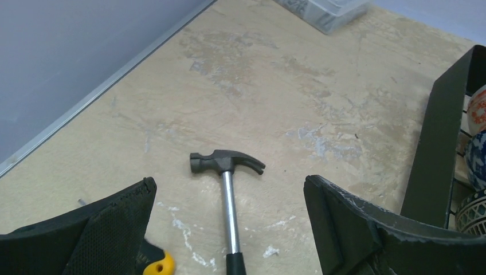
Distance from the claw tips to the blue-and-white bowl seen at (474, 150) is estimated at 0.211 m.
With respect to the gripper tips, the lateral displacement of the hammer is 0.013 m to the left.
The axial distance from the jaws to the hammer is 0.046 m.
